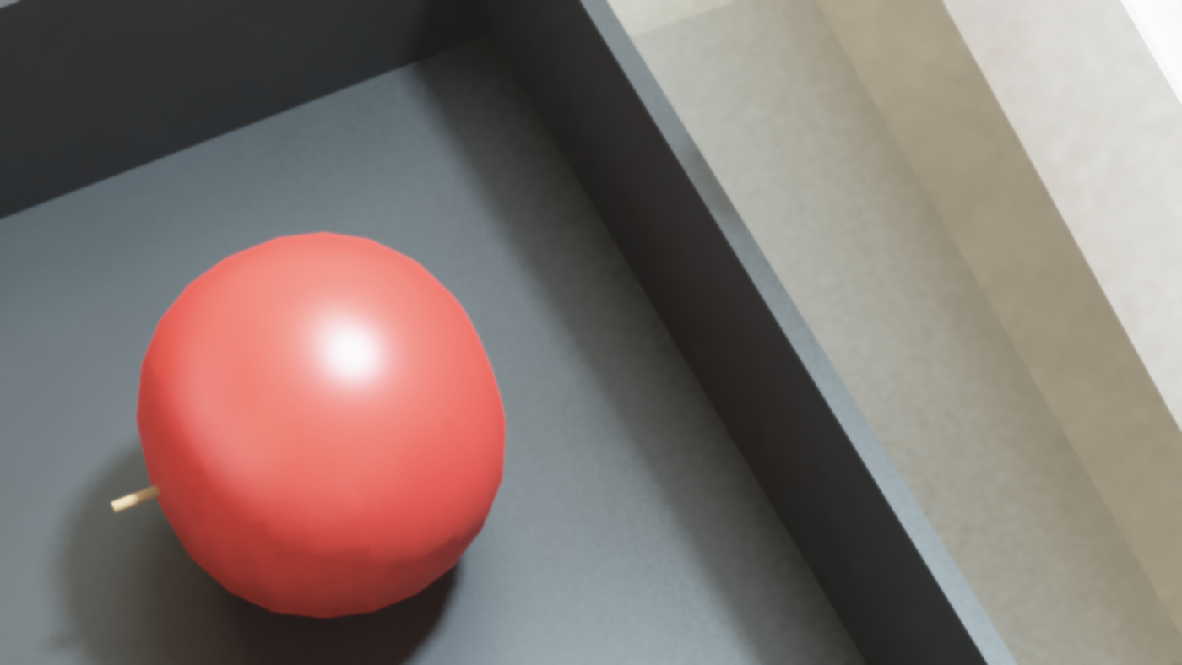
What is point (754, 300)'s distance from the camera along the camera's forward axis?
1012 mm

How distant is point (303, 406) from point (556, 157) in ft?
0.50

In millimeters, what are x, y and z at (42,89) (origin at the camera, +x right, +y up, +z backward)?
(-124, 55, -1084)

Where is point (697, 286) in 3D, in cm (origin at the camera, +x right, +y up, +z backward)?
(2.3, 1.0, -105.0)

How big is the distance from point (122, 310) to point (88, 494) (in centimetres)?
5.1

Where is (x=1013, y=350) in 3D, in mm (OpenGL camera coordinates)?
(96, -4, -1086)

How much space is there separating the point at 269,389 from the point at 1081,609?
189 mm

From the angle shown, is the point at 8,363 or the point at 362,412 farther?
the point at 8,363

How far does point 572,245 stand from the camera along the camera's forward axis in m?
1.10

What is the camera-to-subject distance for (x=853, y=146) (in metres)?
1.12

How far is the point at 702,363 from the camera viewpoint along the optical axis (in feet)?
3.51

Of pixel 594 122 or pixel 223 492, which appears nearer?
pixel 223 492

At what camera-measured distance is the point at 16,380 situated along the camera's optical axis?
1086mm

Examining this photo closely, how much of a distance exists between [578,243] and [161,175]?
100 mm

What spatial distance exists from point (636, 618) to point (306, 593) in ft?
0.26

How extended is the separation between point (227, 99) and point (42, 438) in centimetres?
9.6

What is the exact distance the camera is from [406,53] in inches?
44.60

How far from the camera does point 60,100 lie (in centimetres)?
109.0

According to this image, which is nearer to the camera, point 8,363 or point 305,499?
point 305,499

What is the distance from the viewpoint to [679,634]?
104.2 centimetres

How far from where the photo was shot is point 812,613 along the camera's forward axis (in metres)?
1.04
